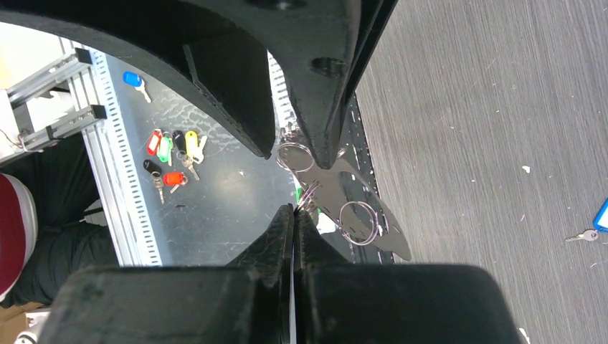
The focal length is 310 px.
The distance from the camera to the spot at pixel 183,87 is 10.0 cm.
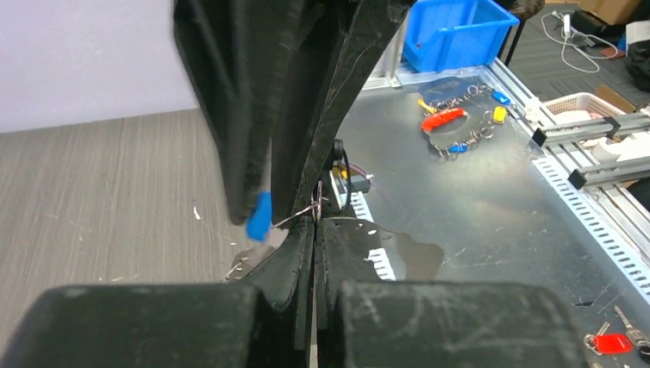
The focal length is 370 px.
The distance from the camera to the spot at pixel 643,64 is 236.8 cm.
